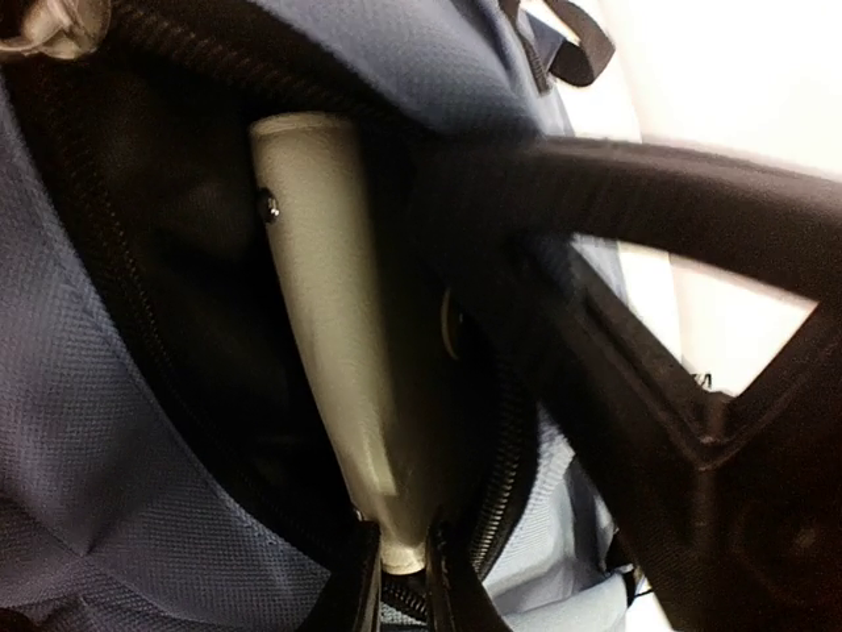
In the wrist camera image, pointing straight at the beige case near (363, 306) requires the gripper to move up.
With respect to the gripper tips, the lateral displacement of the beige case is 0.8 cm left.
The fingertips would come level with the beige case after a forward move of 0.7 cm.
